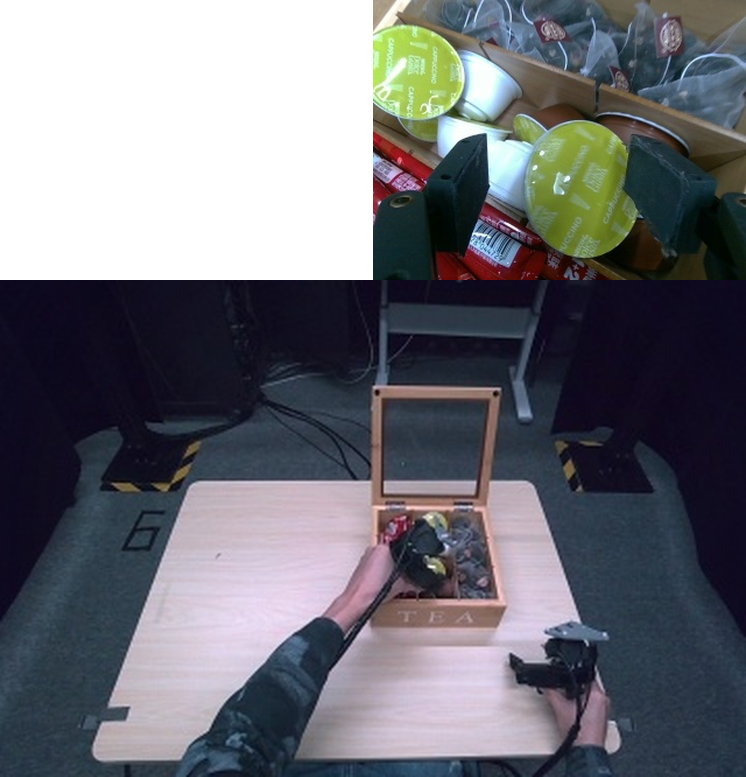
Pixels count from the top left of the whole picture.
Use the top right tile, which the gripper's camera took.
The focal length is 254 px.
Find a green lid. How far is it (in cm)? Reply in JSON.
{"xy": [578, 187], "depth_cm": 9.8}
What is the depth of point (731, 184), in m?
0.105
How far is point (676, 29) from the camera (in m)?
0.139
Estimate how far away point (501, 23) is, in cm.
15.8
